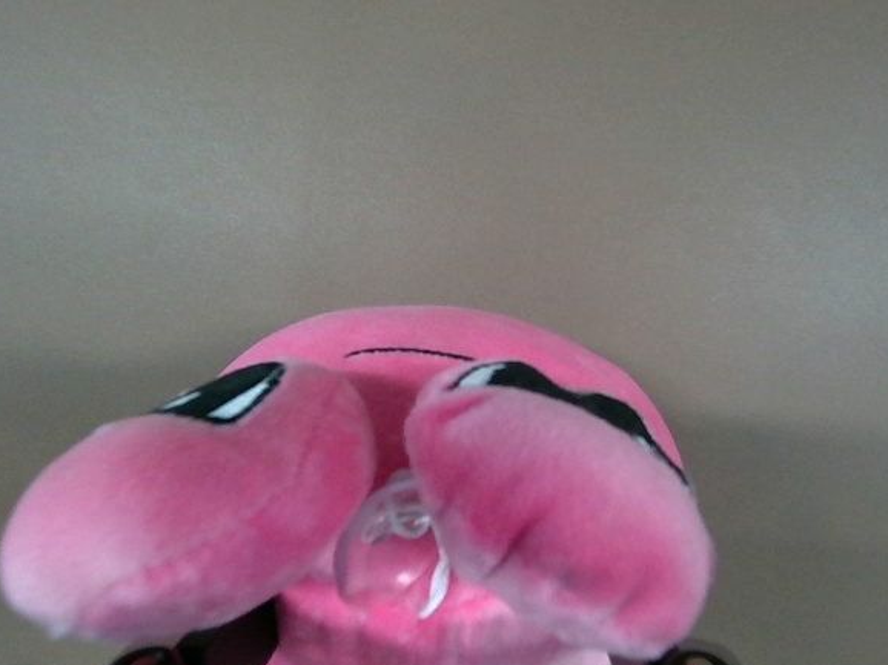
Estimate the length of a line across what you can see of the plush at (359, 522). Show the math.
True size ≈ 10.7 cm
Edge pixels: (9, 522), (702, 522)
Size in pixels = 702 − 9 = 693 px
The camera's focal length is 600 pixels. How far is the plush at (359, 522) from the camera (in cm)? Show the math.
Distance from the camera = focal length × true size / size in pixels = 600 × 10.7 / 693 = 9.3 cm
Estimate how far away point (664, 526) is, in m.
0.092
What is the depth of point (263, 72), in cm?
25.7
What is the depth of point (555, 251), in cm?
26.4
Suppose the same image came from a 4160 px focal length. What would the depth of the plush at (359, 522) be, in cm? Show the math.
Distance from the camera = focal length × true size / size in pixels = 4160 × 10.7 / 693 = 64.2 cm
